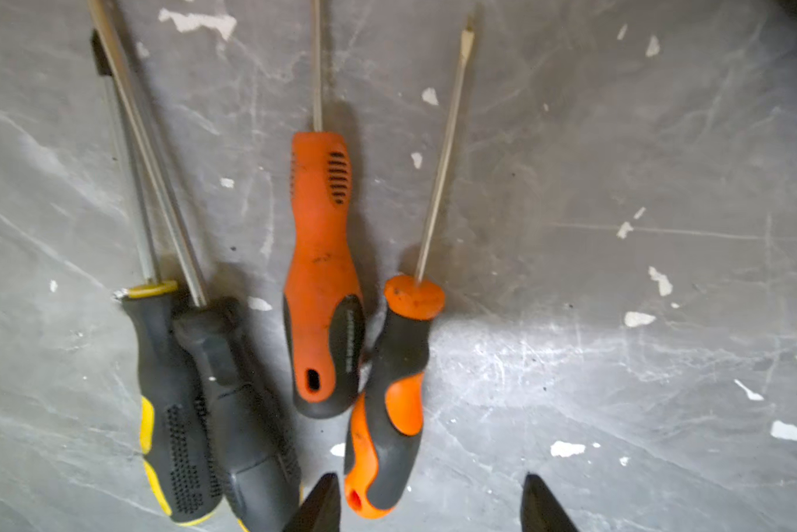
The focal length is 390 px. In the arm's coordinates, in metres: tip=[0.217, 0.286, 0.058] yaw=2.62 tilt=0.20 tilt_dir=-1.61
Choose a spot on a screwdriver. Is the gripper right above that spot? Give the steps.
Screwdriver: pixel (386, 418)
Where the gripper would land: (431, 367)
Offset right in the picture ≈ -0.014 m
Offset up in the picture ≈ -0.007 m
Picture right, in the arm's axes = (cos(yaw), sin(yaw)) = (cos(2.62), sin(2.62)) = (-0.867, 0.498)
Picture up, in the arm's axes = (-sin(yaw), cos(yaw)) = (-0.498, -0.867)
Move = offset right × picture right + offset up × picture up = -0.014 × (-0.867, 0.498) + (-0.007) × (-0.498, -0.867) = (0.016, -0.001) m
New position = tip + move = (0.217, 0.286) + (0.016, -0.001) = (0.233, 0.285) m
Length of the move = √(0.016² + (-0.001)²) = 0.016 m
Lined up (within 0.02 m)? 0.016 < 0.02, so yes
